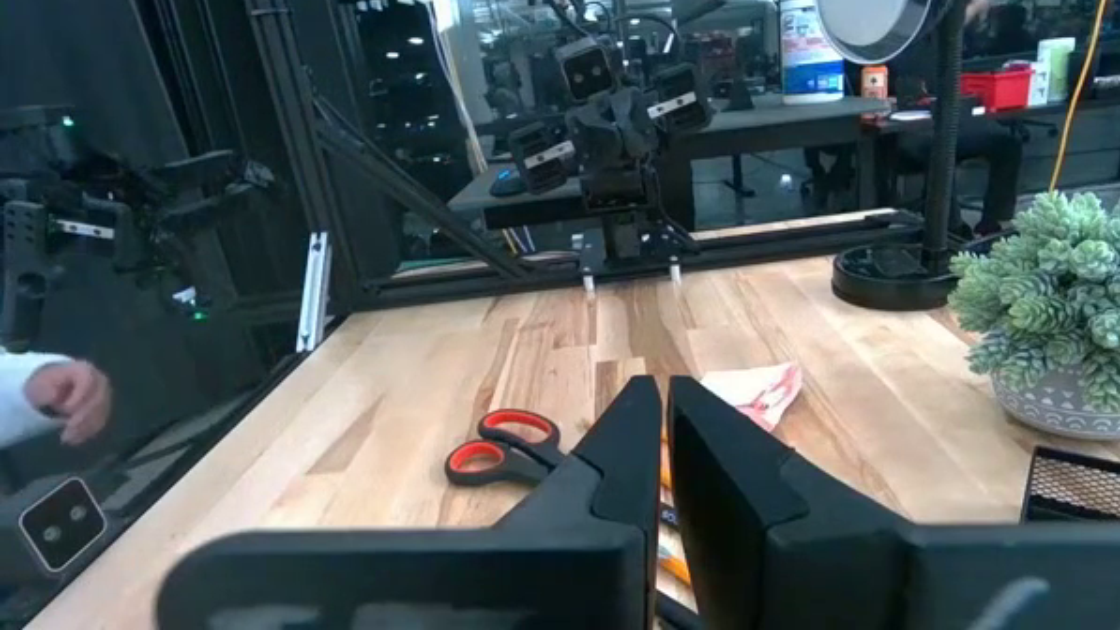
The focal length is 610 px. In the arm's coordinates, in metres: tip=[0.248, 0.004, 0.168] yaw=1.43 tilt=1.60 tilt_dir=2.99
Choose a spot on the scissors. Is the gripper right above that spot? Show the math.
Scissors: at (501, 447)
Spot straight below the gripper: below the image
Gap right in the image ≈ -0.105 m
Gap up in the image ≈ 0.260 m
Image right, in the arm's axes = (cos(yaw), sin(yaw)) = (cos(1.43), sin(1.43)) = (0.140, 0.990)
Image up, in the arm's axes = (-sin(yaw), cos(yaw)) = (-0.990, 0.140)
Move = gap right · image right + gap up · image up = -0.105 · (0.140, 0.990) + 0.260 · (-0.990, 0.140) = (-0.272, -0.068) m
Goal = tip + move = (0.248, 0.004) + (-0.272, -0.068) = (-0.024, -0.064) m
Distance to move = √((-0.272)² + (-0.068)²) = 0.280 m
Lined up (within 0.02 m)? 0.280 ≥ 0.02, so no
